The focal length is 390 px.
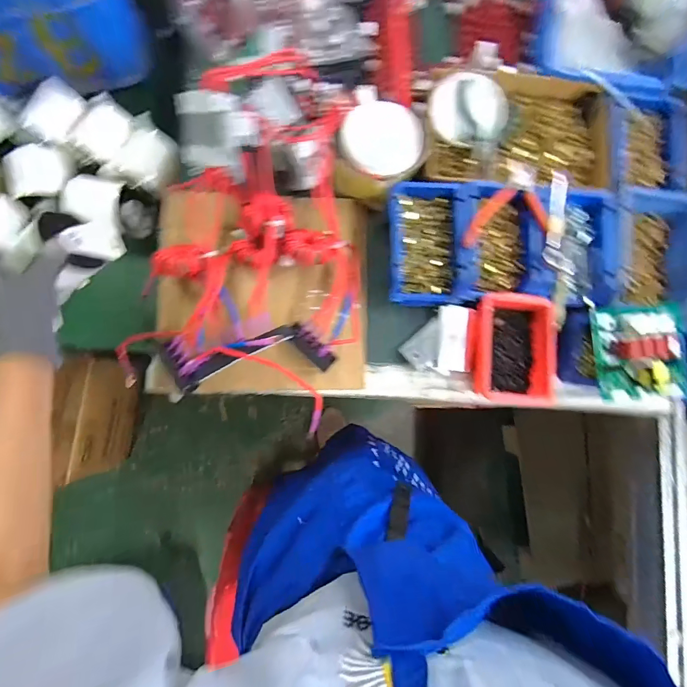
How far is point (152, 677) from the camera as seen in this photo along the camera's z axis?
6.54 inches

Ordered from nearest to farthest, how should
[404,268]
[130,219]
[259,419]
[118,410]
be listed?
[404,268]
[130,219]
[118,410]
[259,419]

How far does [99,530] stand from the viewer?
1.20m

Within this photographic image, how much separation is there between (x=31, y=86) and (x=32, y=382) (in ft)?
1.77

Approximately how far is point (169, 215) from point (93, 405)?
0.70 m

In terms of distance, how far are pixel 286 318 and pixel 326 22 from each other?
1.532 feet

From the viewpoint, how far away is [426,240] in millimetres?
560

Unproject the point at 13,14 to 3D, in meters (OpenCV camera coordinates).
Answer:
(-0.459, -0.458, 0.541)

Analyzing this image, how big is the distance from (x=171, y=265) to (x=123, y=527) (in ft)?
3.58

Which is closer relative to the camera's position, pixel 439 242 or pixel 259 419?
pixel 439 242

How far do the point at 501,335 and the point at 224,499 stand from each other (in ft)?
3.45

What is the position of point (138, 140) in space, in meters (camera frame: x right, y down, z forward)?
(-0.308, -0.305, 0.586)

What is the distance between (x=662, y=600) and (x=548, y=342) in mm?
446

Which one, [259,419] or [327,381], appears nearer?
[327,381]

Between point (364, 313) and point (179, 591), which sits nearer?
point (364, 313)

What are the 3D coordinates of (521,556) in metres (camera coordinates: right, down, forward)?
(0.577, 0.692, 1.262)

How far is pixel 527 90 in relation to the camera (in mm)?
597

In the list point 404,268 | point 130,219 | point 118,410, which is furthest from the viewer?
point 118,410

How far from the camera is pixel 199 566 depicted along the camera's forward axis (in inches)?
48.25

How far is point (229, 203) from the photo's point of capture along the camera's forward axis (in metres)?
0.53

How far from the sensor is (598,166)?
57.7cm

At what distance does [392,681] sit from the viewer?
0.18 metres

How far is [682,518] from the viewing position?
60.8 centimetres
